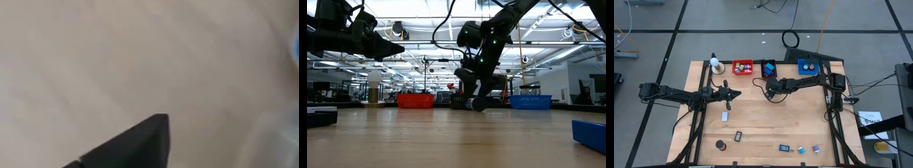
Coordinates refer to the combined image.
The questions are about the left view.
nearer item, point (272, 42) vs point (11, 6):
point (272, 42)
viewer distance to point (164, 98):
145 millimeters
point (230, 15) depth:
144 millimeters
